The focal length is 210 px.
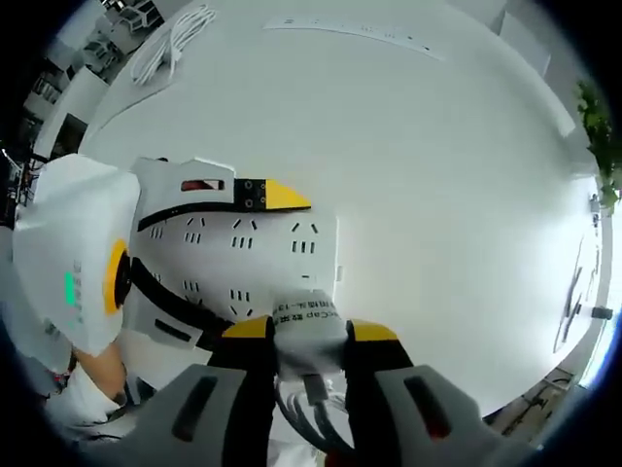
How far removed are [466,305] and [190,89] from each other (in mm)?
415

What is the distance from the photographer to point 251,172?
0.17 metres

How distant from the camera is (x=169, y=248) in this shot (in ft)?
0.46

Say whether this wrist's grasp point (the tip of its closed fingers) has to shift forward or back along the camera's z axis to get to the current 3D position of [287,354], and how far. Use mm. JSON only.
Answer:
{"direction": "back", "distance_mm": 46}

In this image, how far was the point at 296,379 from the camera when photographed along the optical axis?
0.09 meters

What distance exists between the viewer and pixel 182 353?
0.539ft

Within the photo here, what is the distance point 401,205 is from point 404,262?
0.162 ft

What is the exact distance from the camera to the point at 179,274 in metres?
0.14

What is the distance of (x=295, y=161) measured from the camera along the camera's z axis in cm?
17.4

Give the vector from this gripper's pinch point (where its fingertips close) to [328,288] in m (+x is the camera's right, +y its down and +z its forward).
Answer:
(0.001, -0.018, 0.005)

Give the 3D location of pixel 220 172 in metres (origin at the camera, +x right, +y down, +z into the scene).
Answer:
(-0.054, -0.035, 0.111)

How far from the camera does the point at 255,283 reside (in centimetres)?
13.8

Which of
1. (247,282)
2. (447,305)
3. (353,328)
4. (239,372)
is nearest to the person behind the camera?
(239,372)

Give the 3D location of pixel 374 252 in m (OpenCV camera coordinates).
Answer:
(0.054, 0.017, 0.166)

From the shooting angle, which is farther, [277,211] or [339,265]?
[339,265]

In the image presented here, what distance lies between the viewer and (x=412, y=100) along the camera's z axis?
0.17 metres

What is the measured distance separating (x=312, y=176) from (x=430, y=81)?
0.21m

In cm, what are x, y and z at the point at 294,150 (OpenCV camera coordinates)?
(-1.4, -7.4, 17.4)

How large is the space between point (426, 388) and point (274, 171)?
180mm

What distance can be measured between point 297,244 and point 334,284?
3.7cm

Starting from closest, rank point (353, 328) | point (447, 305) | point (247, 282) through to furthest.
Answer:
point (353, 328) < point (247, 282) < point (447, 305)

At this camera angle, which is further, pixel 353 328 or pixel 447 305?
pixel 447 305

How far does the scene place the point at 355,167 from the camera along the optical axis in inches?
6.74

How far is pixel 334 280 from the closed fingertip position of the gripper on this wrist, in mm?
24

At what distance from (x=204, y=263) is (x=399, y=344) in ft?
0.45

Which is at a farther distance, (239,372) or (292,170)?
(292,170)

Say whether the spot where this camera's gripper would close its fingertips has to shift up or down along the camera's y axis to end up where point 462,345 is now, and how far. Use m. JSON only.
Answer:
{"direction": "down", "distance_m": 0.071}
